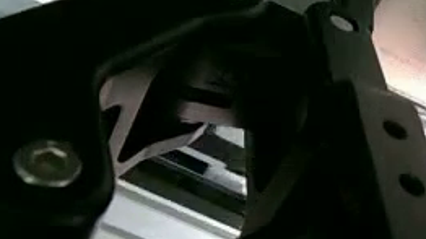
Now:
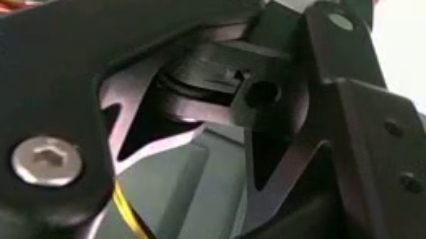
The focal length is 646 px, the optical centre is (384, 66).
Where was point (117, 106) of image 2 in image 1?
on the gripper
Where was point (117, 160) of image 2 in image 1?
on the gripper
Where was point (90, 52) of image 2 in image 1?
on the gripper
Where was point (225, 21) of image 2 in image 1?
on the gripper
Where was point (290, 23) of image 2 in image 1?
on the gripper
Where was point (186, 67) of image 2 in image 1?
on the gripper
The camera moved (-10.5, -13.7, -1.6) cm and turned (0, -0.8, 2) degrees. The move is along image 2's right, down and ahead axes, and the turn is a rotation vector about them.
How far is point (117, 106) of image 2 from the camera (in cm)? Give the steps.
Same point in image 1: it moves with the camera, so can't triangulate
Depth by eye ≈ 8.8 cm
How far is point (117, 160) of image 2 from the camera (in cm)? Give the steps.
Same point in image 1: it moves with the camera, so can't triangulate
Depth by eye ≈ 9.5 cm
